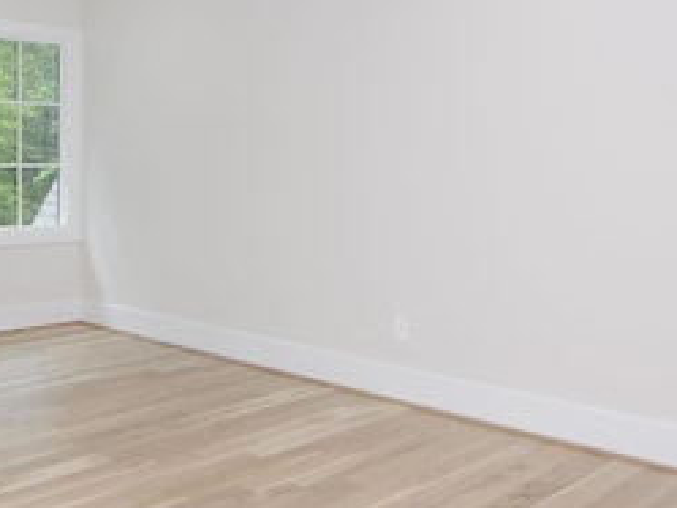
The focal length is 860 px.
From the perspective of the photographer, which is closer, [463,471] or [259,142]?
[463,471]

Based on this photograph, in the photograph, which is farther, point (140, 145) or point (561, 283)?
point (140, 145)

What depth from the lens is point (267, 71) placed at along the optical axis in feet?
17.1

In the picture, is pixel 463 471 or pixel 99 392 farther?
pixel 99 392

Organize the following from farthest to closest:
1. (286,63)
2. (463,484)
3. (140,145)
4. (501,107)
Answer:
(140,145)
(286,63)
(501,107)
(463,484)

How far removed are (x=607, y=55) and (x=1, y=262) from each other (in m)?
4.36

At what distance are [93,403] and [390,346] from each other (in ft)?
5.27

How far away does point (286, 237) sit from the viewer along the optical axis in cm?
523

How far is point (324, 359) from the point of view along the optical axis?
507 centimetres

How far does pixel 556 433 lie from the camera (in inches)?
164

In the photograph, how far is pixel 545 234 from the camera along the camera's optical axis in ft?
13.7

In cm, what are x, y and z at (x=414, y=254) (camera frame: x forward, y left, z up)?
(465, -37, 1)

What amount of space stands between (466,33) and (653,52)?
0.91m

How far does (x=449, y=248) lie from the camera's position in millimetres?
4510

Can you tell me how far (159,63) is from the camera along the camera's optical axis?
587 centimetres

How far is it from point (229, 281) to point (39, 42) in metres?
2.49

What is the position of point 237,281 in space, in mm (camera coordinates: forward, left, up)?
(5522, 661, -166)

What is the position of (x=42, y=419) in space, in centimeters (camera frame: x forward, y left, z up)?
(414, 146, -81)

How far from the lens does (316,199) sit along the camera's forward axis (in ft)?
16.6

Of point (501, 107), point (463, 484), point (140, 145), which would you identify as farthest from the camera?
point (140, 145)

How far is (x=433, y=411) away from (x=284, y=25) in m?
2.36

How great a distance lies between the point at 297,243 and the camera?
5.18 metres

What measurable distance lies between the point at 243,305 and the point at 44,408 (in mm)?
1550
